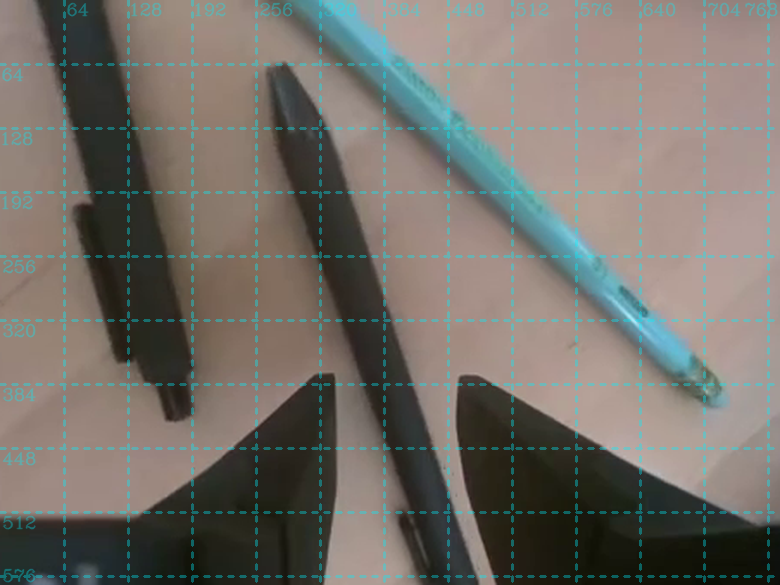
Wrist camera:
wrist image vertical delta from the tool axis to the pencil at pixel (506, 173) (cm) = up: 4.1
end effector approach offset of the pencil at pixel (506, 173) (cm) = 1.9
